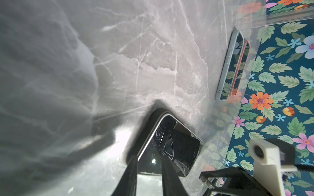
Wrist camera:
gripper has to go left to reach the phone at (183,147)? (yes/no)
No
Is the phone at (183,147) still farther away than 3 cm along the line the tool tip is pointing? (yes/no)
Yes
